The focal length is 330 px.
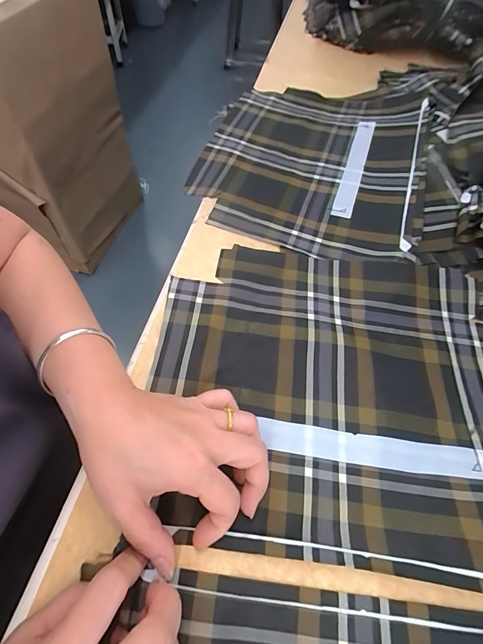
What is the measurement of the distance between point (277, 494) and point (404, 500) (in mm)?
96

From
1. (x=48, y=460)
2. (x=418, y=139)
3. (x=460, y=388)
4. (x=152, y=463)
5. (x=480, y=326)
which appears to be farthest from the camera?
(x=418, y=139)

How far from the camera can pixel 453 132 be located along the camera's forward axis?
0.430 m

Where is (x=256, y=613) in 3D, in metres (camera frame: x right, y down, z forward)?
(0.010, 0.186, 0.214)

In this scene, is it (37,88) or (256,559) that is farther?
(37,88)

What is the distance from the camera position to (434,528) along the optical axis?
0.243 m

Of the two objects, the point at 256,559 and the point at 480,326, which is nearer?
the point at 256,559

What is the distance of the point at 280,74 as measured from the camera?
2.058 feet

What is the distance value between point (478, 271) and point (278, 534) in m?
0.321

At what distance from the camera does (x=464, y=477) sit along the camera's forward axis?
10.33 inches

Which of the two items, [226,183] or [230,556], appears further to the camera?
[226,183]

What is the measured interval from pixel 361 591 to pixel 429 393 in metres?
0.163

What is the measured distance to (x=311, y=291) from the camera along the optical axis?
34.7 centimetres

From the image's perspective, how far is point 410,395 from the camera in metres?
0.296

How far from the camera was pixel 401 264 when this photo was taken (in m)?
0.359

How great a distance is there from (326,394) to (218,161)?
0.338 meters

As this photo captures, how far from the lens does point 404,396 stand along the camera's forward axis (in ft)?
0.964

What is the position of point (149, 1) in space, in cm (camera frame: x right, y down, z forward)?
(-55.3, -193.2, 198.8)

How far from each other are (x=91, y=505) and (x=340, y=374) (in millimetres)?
221

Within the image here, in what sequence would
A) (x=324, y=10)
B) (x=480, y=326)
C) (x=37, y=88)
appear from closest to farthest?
(x=480, y=326), (x=324, y=10), (x=37, y=88)

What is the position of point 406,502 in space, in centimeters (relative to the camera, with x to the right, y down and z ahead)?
(12.3, 13.6, 25.4)

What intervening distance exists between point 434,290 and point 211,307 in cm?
23.3

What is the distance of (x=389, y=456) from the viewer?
269 millimetres
